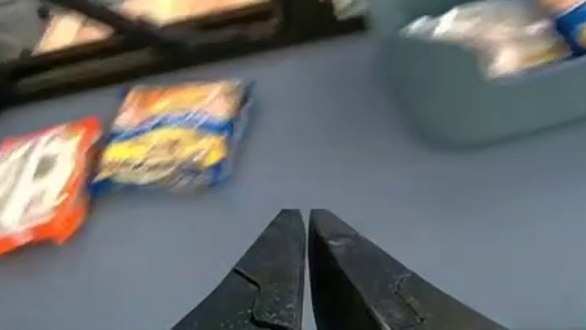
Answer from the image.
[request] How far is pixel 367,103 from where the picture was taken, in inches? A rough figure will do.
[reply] 17
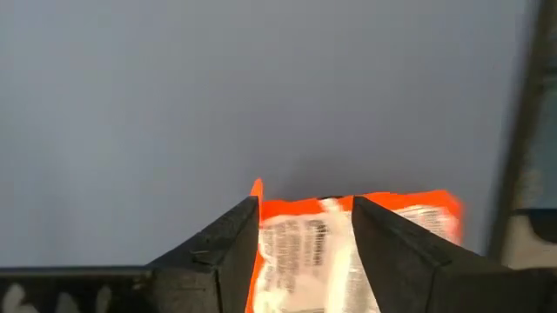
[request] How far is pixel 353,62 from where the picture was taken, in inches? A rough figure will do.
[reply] 6
